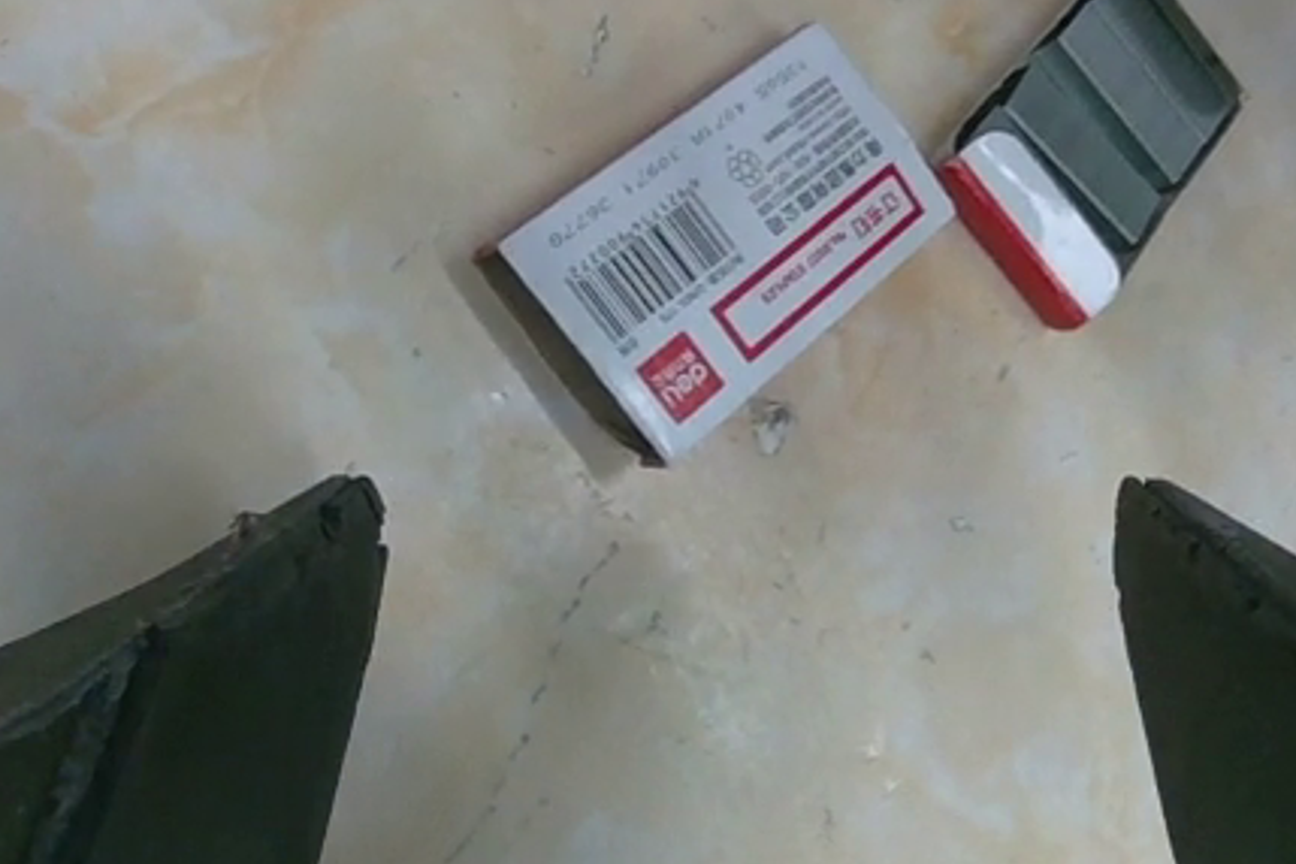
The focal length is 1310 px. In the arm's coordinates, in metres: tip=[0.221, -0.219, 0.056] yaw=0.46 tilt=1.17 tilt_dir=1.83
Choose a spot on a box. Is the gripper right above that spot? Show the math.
Box: pixel (699, 261)
Spot straight below the gripper: (609, 548)
Gap right in the image ~ 0.007 m
Gap up in the image ~ 0.040 m
Image right, in the arm's axes = (cos(yaw), sin(yaw)) = (cos(0.46), sin(0.46)) = (0.896, 0.444)
Image up, in the arm's axes = (-sin(yaw), cos(yaw)) = (-0.444, 0.896)
Move = gap right * image right + gap up * image up = 0.007 * (0.896, 0.444) + 0.040 * (-0.444, 0.896) = (-0.011, 0.039) m
New position = tip + move = (0.221, -0.219) + (-0.011, 0.039) = (0.210, -0.180) m
Length of the move = sqrt((-0.011)**2 + 0.039**2) = 0.041 m
Lined up (within 0.02 m)? 0.041 >= 0.02, so no
